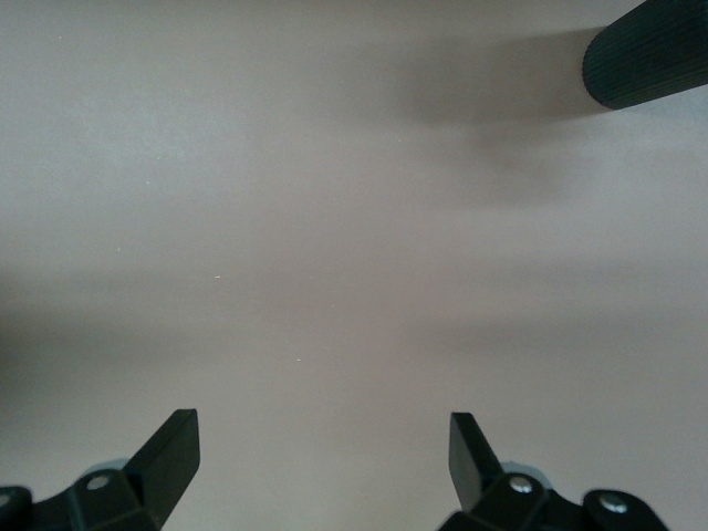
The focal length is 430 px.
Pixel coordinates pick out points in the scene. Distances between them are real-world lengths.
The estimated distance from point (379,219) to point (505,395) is 0.296 metres.
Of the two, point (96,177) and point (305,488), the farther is point (305,488).
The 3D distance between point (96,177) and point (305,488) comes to 0.509 metres.
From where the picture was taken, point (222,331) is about 0.571 metres away.
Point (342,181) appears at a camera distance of 0.530 metres.
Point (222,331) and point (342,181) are 0.253 metres apart.
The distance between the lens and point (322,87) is 0.509 metres.
